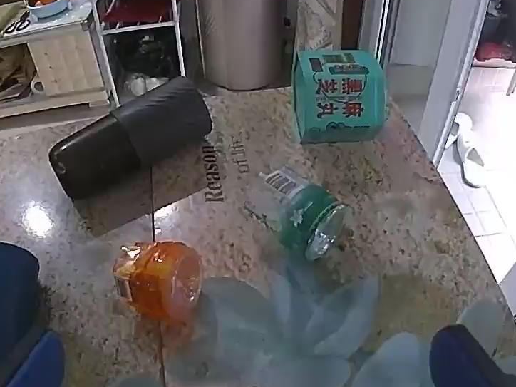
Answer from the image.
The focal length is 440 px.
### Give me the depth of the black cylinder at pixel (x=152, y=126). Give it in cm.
about 45.3 cm

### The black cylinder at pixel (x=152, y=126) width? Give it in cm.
about 7.0 cm

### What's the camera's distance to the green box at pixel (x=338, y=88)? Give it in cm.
about 44.6 cm

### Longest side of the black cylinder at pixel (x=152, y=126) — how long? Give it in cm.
about 17.8 cm

